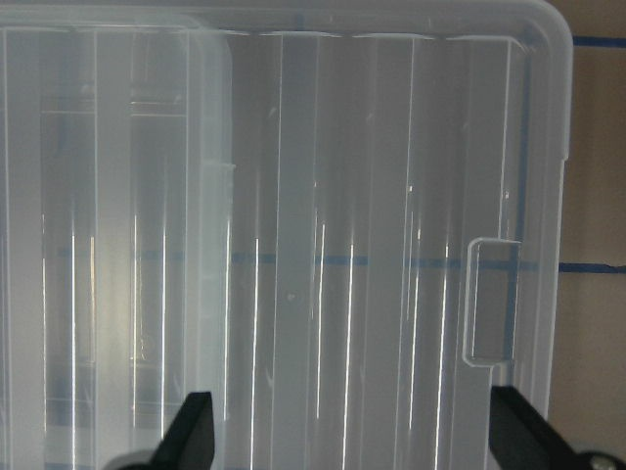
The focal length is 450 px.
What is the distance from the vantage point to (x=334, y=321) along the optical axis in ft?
1.609

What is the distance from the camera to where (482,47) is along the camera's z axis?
47.2 centimetres

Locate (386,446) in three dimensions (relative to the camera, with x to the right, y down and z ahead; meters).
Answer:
(0.075, 0.238, 0.500)

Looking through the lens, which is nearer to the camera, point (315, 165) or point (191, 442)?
point (191, 442)

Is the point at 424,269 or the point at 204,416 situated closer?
the point at 204,416

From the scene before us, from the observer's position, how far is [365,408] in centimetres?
49.7

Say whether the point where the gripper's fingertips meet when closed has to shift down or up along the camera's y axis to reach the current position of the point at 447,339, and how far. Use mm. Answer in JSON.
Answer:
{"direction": "down", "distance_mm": 57}

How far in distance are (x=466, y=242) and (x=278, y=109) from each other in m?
0.245

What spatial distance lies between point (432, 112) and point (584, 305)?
26.8 centimetres

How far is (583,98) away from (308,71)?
29.2cm

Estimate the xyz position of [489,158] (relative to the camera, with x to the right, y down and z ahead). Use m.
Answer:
(0.181, -0.078, 0.480)

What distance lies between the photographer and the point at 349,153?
479mm

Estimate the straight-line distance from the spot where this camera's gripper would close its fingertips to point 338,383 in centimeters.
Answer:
35.2

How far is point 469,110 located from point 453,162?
5.7 centimetres

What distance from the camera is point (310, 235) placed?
484mm

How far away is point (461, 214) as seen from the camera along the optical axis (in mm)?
484

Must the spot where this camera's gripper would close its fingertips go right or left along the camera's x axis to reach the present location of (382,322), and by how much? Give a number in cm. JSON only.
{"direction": "right", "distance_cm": 5.9}

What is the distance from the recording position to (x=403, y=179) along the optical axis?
1.578 ft

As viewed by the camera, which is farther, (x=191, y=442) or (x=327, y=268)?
(x=327, y=268)

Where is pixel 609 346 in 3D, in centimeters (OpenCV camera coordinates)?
(32.0, 12.6, 49.5)

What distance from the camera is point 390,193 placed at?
482mm

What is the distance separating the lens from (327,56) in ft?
1.546

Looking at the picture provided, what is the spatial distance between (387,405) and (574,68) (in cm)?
41.2

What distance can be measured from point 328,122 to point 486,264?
0.748 ft

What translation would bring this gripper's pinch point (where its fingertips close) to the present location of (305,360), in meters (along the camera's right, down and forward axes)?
(-0.025, 0.080, 0.333)
